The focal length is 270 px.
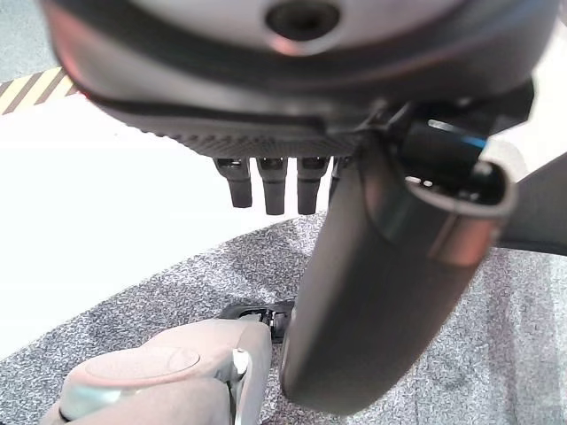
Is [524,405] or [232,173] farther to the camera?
[524,405]

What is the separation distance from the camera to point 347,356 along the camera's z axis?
2.57 inches

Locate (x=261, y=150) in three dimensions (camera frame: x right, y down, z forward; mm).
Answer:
(-10, -22, 79)

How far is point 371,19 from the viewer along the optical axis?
1.71 inches

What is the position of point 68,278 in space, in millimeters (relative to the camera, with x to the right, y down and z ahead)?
(-380, 92, 447)

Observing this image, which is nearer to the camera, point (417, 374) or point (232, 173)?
point (232, 173)

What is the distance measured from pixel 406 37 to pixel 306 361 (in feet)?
0.24

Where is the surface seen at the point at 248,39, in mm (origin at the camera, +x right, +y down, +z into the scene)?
(-9, -34, 49)

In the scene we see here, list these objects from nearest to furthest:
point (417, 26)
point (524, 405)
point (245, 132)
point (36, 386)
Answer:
point (417, 26), point (245, 132), point (36, 386), point (524, 405)

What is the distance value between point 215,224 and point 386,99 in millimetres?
480

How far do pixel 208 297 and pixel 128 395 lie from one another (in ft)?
1.12

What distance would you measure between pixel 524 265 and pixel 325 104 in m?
0.71

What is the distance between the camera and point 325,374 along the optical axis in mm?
71

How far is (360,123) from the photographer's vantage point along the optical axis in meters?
0.06

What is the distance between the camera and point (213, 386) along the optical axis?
16.0cm

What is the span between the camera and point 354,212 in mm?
52

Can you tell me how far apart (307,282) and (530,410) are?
69.8 cm

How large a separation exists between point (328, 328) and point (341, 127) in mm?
46

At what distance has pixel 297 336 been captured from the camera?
0.07 meters

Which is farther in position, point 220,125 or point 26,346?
point 26,346

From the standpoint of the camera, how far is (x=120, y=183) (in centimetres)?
49.9

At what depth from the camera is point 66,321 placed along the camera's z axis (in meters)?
0.43

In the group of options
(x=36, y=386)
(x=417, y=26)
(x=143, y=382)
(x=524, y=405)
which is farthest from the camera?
(x=524, y=405)
